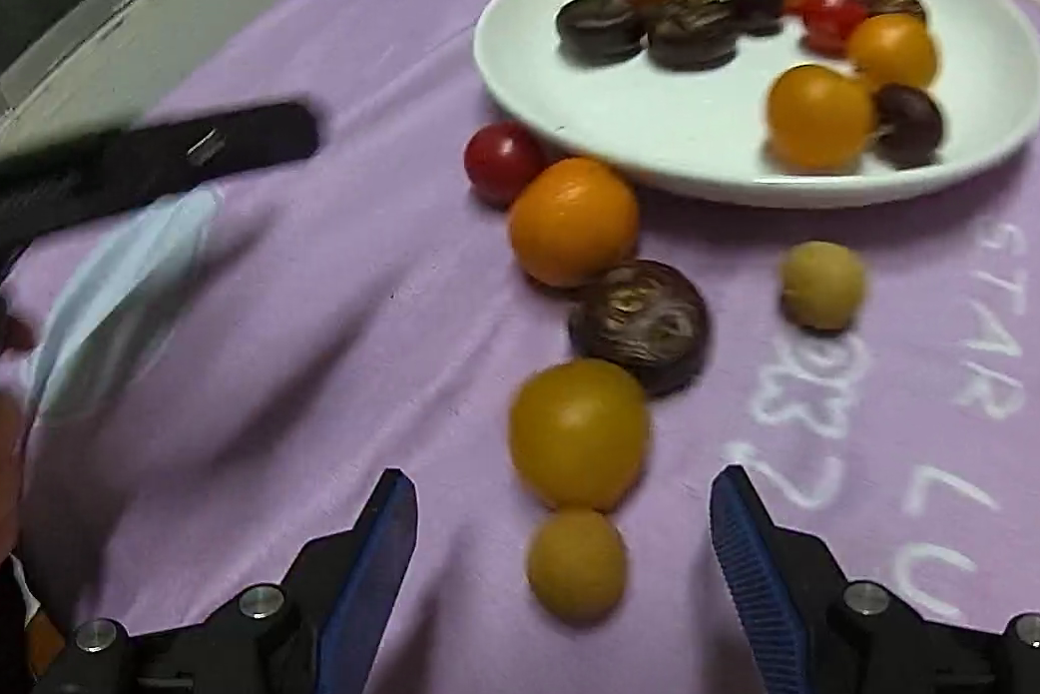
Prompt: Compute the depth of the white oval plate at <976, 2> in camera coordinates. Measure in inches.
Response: Roughly 8.7 in from the viewpoint.

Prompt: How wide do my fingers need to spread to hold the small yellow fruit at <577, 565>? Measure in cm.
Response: It's about 2.3 cm across.

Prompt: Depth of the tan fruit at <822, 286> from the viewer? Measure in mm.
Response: Roughly 158 mm.

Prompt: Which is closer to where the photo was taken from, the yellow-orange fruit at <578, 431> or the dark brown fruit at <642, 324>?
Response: The yellow-orange fruit is closer.

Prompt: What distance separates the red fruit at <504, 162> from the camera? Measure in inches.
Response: The red fruit at <504, 162> sits about 8.4 in away.

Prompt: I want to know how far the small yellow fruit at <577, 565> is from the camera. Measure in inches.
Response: 5.0 in.

